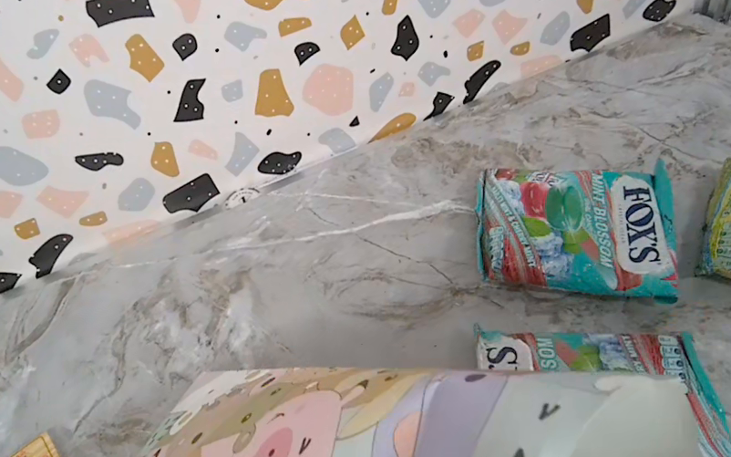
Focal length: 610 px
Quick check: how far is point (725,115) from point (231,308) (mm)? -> 500 mm
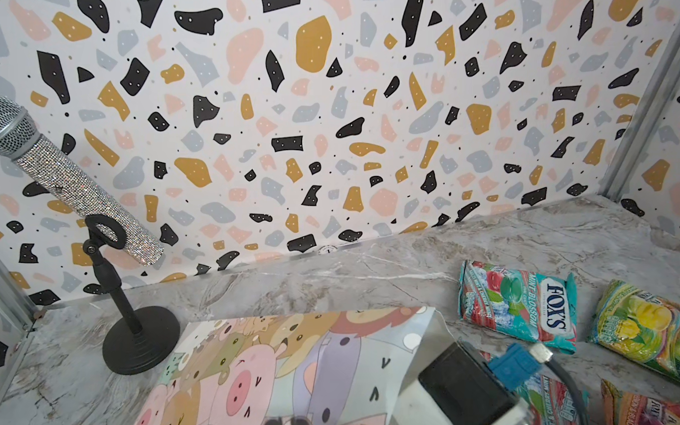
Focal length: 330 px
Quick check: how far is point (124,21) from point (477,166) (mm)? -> 620 mm
